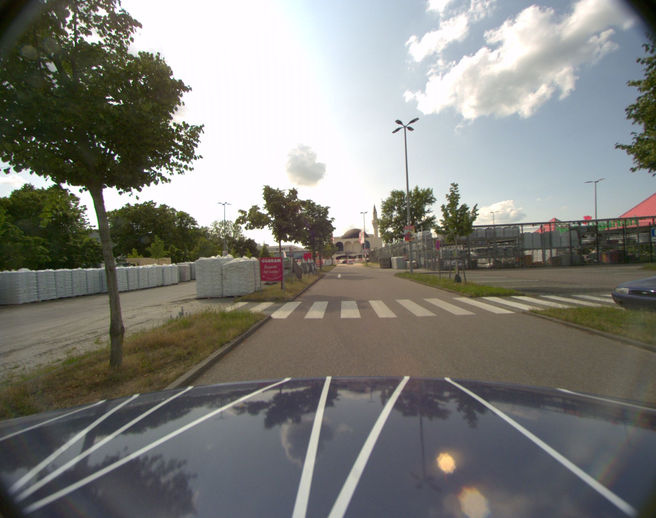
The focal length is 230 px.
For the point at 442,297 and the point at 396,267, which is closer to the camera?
the point at 442,297

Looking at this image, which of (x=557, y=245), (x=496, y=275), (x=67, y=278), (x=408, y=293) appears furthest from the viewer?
(x=557, y=245)

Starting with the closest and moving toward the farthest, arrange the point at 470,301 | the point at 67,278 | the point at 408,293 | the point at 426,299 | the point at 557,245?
the point at 470,301 → the point at 426,299 → the point at 408,293 → the point at 67,278 → the point at 557,245

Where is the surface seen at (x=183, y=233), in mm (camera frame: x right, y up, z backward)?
(-46896, 8976, -74126)

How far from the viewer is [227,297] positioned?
10.1 metres

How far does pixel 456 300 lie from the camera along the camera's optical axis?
8663 millimetres

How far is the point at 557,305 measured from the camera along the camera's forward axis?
23.8 ft

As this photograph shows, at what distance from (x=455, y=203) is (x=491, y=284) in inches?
211

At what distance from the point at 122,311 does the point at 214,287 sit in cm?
371

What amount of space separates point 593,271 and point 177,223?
9312 cm

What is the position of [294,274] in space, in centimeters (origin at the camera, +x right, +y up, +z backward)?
(-240, -85, -1574)

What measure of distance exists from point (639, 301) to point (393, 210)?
7117 cm

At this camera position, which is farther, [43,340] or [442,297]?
[442,297]

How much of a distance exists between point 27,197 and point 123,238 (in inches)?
831

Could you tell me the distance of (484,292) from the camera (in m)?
9.07

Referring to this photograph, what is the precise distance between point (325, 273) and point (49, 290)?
22.2m

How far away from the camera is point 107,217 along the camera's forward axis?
6990 cm

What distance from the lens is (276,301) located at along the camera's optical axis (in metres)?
8.97

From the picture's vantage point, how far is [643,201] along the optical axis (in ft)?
169

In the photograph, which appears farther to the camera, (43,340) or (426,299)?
(426,299)

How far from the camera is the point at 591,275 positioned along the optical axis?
15207mm

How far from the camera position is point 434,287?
11.7m

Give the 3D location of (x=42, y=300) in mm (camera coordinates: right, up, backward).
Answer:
(-16328, -2206, -13131)
